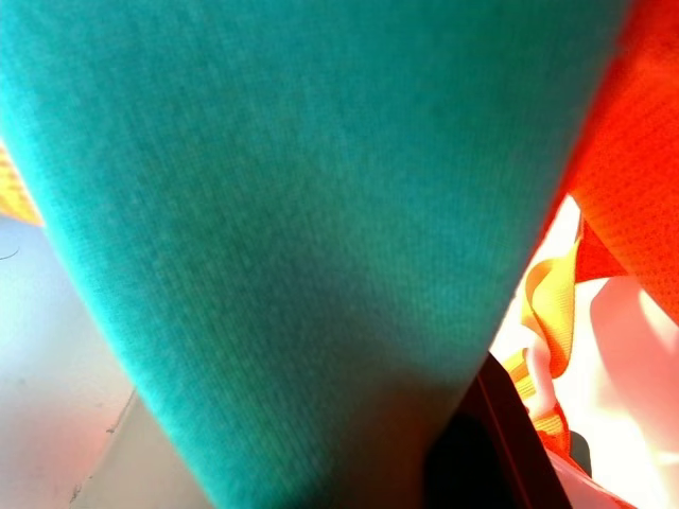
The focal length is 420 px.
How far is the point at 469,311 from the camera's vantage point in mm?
58

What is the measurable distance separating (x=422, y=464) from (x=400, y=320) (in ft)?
0.07

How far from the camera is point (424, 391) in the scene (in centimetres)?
5.9

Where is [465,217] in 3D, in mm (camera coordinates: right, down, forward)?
(17, -5, 54)

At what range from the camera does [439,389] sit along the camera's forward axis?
6.0cm

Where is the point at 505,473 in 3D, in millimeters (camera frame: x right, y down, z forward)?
(23, 30, 56)

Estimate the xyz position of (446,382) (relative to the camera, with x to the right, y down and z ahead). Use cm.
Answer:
(1.6, 1.9, 6.0)

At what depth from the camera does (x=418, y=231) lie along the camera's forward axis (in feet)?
0.18

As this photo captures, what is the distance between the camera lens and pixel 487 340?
6.0 cm

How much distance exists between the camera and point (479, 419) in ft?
0.20

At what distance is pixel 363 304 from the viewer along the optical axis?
0.06 metres

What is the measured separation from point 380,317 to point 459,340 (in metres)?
0.01

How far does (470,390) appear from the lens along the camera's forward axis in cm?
6.5

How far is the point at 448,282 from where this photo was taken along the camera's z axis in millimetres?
56

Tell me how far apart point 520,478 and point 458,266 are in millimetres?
30
